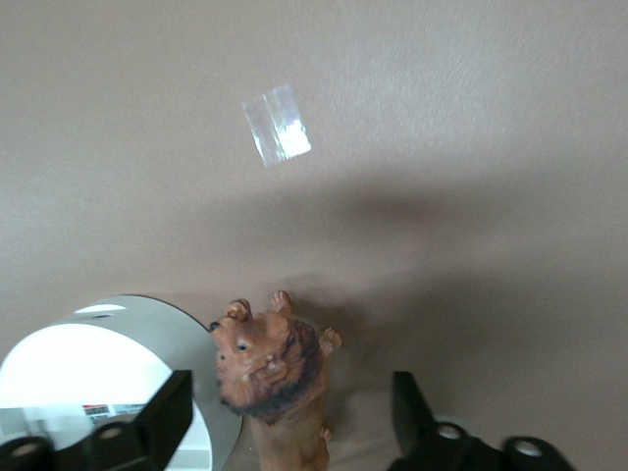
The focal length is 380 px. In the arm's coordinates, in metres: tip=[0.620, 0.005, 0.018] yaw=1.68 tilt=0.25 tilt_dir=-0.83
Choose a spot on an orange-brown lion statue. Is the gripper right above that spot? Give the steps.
Orange-brown lion statue: pixel (275, 378)
Spot straight below the gripper: (293, 383)
Offset right in the image ≈ 0.005 m, after correcting for the viewing angle (in raw pixels, the point is left of the landing spot)
Offset up in the image ≈ 0.029 m
Image right, in the arm's axes = (cos(yaw), sin(yaw)) = (cos(1.68), sin(1.68)) = (-0.109, 0.994)
Image up, in the arm's axes = (-sin(yaw), cos(yaw)) = (-0.994, -0.109)
Move = offset right × image right + offset up × image up = 0.005 × (-0.109, 0.994) + 0.029 × (-0.994, -0.109) = (-0.029, 0.002) m
Target = tip + move = (0.620, 0.005) + (-0.029, 0.002) = (0.591, 0.007) m
Length of the move = √((-0.029)² + 0.002²) = 0.029 m
Lined up (within 0.02 m)? 0.029 ≥ 0.02, so no
